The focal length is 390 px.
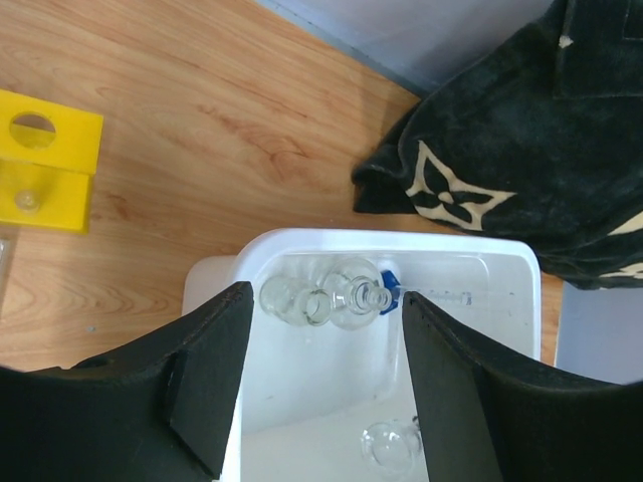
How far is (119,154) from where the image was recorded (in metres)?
0.338

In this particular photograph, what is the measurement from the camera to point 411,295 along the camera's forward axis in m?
0.134

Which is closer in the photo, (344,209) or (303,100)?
(303,100)

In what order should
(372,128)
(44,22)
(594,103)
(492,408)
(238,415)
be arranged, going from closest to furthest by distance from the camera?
(492,408)
(238,415)
(44,22)
(594,103)
(372,128)

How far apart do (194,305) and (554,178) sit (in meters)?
0.370

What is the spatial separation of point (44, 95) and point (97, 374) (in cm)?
33.7

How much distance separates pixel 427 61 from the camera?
20.09 inches

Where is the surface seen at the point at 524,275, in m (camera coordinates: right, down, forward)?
(0.198, 0.031, 0.391)

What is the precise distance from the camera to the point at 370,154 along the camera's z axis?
0.500 metres

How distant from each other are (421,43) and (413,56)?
2.9 centimetres

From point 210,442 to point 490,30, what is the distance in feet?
1.620

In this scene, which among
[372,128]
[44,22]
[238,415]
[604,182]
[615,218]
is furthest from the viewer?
[372,128]

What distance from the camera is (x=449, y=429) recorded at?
3.47 inches

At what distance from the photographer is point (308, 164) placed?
448 mm

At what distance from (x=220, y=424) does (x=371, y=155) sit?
432mm

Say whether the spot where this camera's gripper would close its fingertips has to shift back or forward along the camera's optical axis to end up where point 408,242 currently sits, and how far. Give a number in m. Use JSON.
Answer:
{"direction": "forward", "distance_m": 0.137}

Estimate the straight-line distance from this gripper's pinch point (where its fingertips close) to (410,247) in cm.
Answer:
15.3

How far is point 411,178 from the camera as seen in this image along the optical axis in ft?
1.630

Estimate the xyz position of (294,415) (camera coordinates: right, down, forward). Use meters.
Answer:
(-0.037, 0.191, 0.438)

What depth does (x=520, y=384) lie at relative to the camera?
6.1cm

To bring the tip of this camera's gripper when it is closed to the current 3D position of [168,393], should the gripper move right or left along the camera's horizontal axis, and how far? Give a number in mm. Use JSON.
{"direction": "left", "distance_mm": 29}

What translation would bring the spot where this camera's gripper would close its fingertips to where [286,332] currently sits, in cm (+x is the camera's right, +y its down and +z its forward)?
(-4.4, 7.8, 28.2)

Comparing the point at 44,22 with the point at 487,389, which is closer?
the point at 487,389

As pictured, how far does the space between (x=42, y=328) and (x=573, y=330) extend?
0.941 m

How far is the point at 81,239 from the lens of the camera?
323 millimetres

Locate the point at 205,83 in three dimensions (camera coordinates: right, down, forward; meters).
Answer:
(-0.119, -0.156, 0.379)

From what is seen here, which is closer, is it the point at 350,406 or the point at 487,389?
the point at 487,389
